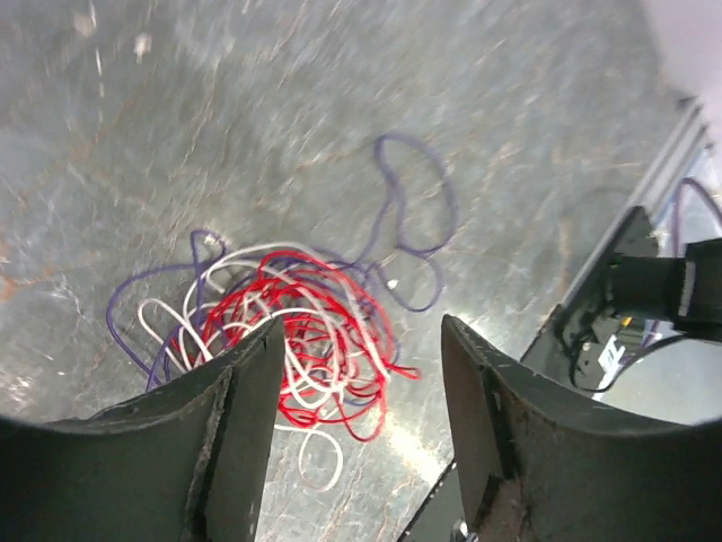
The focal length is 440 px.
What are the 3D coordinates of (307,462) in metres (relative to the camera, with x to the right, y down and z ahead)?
(-0.039, 0.122, 0.284)

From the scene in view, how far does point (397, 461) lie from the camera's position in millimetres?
324

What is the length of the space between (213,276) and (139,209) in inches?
2.01

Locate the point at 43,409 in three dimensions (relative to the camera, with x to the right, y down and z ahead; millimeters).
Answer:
(-153, 65, 206)

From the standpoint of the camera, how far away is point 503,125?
371mm

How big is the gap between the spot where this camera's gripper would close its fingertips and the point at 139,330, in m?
0.140

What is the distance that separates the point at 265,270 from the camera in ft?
0.859

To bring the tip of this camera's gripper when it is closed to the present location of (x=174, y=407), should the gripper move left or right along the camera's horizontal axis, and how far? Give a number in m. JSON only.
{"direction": "left", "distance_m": 0.032}

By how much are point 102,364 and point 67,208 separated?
7.7 cm

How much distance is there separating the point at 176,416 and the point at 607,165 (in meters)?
0.501

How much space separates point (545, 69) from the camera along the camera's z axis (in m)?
0.399

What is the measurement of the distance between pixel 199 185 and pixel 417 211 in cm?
15.4

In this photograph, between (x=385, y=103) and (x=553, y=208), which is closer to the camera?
(x=385, y=103)

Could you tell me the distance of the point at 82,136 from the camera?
21.0 cm

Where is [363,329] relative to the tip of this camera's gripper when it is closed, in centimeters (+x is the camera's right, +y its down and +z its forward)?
(0.0, 1.8, 14.4)

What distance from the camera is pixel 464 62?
34.4 cm

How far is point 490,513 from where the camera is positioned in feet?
0.302

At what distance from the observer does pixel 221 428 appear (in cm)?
8.5

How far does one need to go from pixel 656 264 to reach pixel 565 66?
207 mm

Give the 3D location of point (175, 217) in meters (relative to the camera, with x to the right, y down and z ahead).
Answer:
(-0.103, -0.029, 0.234)

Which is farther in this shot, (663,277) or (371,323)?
(663,277)

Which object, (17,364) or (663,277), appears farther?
(663,277)

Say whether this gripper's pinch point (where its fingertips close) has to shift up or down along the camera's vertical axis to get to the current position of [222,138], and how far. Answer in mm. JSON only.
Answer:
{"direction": "up", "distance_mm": 94}

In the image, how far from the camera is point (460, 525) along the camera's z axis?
0.359 meters

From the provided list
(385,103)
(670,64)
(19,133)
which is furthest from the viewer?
(670,64)

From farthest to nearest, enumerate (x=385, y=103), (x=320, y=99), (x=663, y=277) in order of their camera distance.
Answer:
(x=663, y=277) → (x=385, y=103) → (x=320, y=99)

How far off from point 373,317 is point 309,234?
7.4cm
